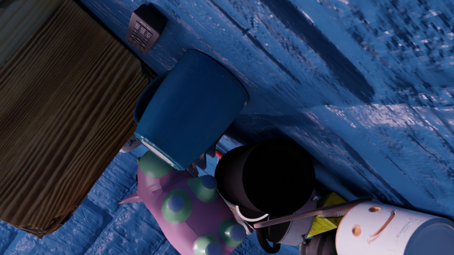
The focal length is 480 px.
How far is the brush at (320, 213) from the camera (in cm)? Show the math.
Edges: (252, 225), (371, 200)
Real span parallel to the image plane ≈ 13.9 cm
Span in the image = √((371 − 252)² + (225 − 200)²) = 122 px
Depth = focal length × real span ÷ span in the image = 480 × 13.9 ÷ 122 = 54.7 cm
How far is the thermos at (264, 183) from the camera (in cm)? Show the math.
Edges: (215, 176), (315, 176)
Real span parallel to the image plane ≈ 13.2 cm
Span in the image = 315 − 215 = 100 px
Depth = focal length × real span ÷ span in the image = 480 × 13.2 ÷ 100 = 63.4 cm
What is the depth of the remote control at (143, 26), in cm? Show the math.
Edges: (157, 9), (131, 45)
Real span parallel to the image plane ≈ 4.7 cm
Span in the image = √((157 − 131)² + (45 − 9)²) = 44 px
Depth = focal length × real span ÷ span in the image = 480 × 4.7 ÷ 44 = 51.3 cm
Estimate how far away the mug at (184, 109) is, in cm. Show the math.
Edges: (222, 64), (152, 151)
Real span parallel to the image plane ≈ 11.8 cm
Span in the image = √((222 − 152)² + (151 − 64)²) = 112 px
Depth = focal length × real span ÷ span in the image = 480 × 11.8 ÷ 112 = 50.6 cm
